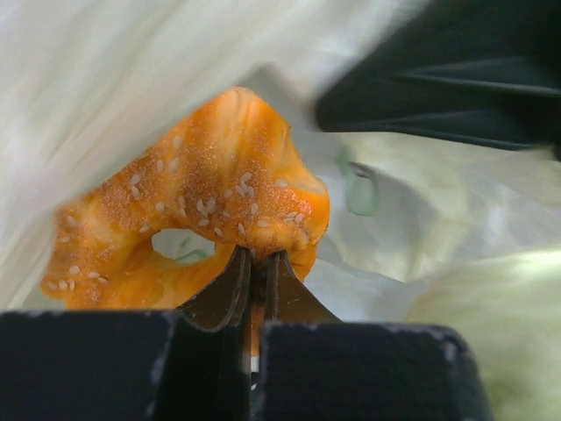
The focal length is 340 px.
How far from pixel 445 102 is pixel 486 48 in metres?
0.021

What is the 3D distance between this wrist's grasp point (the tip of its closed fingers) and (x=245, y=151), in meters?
0.049

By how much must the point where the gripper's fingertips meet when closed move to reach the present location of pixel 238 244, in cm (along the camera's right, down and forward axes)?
(-0.9, -0.6, -2.3)

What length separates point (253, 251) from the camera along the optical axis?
0.126 m

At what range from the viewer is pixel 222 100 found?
123 mm

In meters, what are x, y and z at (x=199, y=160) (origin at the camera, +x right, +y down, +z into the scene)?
(-0.028, -0.019, 0.121)

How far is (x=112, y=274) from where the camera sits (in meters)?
0.134

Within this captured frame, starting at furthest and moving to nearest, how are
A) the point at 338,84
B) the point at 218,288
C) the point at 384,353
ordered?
the point at 338,84 > the point at 218,288 > the point at 384,353

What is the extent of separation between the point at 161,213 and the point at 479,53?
0.116 meters

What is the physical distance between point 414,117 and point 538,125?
0.040 metres

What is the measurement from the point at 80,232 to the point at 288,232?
7.7 centimetres

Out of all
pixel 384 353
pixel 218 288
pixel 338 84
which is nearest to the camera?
pixel 384 353

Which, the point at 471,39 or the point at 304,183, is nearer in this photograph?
the point at 471,39

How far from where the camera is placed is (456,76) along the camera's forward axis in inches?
4.19

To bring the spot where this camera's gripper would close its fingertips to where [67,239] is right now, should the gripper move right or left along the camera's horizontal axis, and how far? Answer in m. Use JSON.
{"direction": "left", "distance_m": 0.073}

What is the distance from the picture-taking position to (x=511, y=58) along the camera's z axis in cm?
10.2

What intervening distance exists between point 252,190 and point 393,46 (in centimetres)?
6.4

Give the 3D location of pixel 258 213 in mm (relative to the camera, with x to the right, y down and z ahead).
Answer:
(-7, 0, 120)

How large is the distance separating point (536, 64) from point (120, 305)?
6.50 inches

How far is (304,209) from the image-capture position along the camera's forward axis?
12.4 cm

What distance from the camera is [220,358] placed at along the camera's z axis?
0.050m

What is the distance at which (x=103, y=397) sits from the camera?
0.096 ft

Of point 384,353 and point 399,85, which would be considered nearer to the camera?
point 384,353

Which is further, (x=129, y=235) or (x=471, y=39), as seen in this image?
(x=129, y=235)

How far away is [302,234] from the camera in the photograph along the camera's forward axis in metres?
0.127

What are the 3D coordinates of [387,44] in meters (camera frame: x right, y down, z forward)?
(0.034, -0.052, 0.106)
